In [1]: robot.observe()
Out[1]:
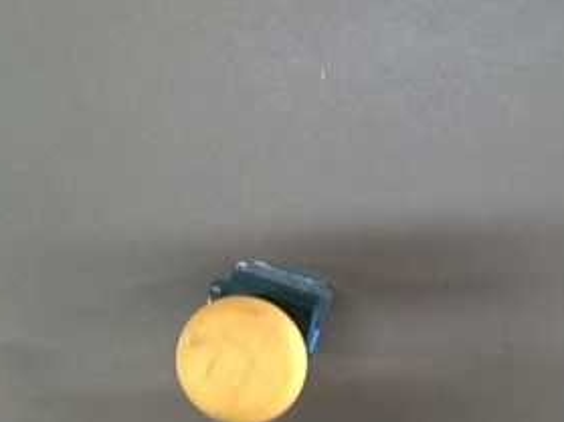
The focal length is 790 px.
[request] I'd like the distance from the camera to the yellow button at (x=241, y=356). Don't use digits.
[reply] two hundred thirty-two millimetres
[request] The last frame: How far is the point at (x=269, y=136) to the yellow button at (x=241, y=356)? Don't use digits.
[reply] one hundred one millimetres
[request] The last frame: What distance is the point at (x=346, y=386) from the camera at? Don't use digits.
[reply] three hundred eight millimetres
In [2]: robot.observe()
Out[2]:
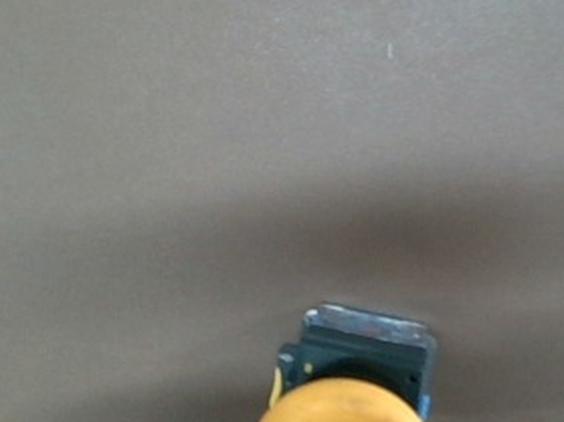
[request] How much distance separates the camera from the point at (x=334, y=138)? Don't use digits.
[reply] two hundred twenty-eight millimetres
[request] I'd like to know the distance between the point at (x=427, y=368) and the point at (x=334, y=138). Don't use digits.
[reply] seventy-one millimetres
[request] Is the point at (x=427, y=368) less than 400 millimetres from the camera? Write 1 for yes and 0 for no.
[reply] 1
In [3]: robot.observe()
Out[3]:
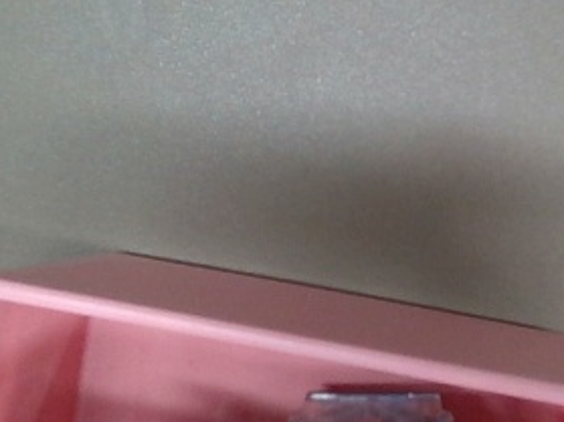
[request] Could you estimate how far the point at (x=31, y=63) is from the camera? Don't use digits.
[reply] two hundred seven millimetres
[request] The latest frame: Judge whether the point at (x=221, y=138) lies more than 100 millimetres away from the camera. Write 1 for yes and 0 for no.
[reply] 1
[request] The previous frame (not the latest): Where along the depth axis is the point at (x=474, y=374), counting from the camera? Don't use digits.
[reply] two hundred thirty millimetres
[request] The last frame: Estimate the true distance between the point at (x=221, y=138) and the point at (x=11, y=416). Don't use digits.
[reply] eighty-two millimetres
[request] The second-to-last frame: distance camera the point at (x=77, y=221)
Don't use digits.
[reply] two hundred forty-four millimetres
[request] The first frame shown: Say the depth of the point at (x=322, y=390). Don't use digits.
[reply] three hundred ten millimetres
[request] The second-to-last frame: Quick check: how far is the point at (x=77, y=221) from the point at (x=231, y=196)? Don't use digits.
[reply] forty-nine millimetres
